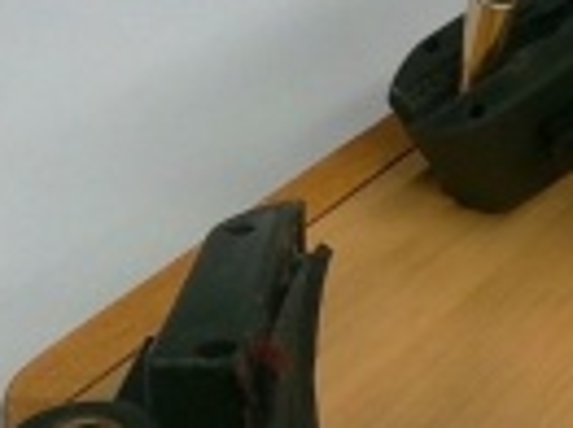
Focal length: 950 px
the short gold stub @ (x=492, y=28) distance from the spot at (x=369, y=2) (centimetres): 8.3
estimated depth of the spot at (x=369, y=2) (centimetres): 24.1
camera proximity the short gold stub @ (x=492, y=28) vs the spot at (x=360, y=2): short gold stub @ (x=492, y=28)
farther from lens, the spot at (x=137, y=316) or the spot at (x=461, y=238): spot at (x=461, y=238)
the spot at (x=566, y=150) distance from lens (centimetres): 15.8
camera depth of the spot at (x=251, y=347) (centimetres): 7.6
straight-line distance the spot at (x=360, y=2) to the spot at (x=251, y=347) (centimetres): 17.7
